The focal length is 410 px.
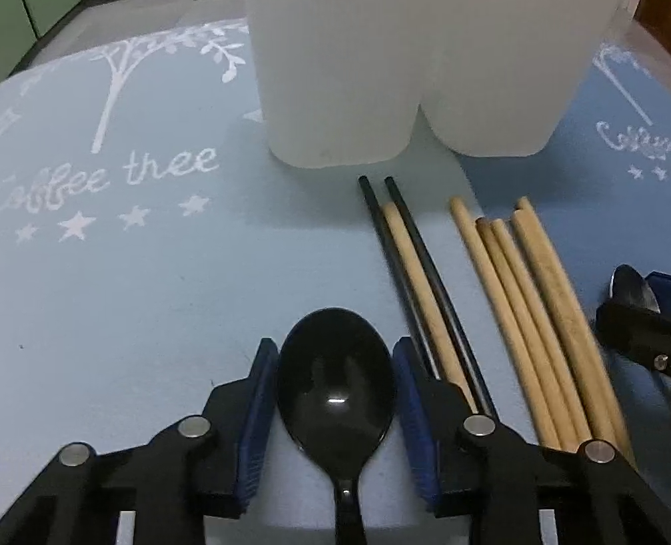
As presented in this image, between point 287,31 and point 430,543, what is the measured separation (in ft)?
0.532

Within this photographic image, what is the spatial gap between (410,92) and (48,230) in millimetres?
165

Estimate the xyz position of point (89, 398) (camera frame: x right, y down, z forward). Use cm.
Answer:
(-8.3, 4.5, 11.7)

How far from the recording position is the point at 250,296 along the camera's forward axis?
0.139 m

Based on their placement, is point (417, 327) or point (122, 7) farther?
point (122, 7)

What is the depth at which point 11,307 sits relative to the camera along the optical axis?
0.427 feet

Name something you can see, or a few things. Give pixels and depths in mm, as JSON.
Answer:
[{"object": "black spoon", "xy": [337, 390], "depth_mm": 109}, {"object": "white two-compartment holder", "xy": [402, 24], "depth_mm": 111}]

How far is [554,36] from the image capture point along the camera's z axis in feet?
0.379

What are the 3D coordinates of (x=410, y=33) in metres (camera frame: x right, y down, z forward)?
(0.025, -0.078, 0.116)

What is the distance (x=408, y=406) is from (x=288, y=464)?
4.3 cm

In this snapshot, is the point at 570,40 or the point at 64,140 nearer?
the point at 570,40

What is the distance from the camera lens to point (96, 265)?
14.2 cm

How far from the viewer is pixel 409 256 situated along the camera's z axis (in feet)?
0.474

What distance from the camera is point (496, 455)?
71 millimetres

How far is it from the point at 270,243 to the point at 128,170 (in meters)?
0.081

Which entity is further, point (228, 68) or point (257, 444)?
point (228, 68)

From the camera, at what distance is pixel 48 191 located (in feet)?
0.526

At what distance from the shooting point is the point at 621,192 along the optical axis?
171mm
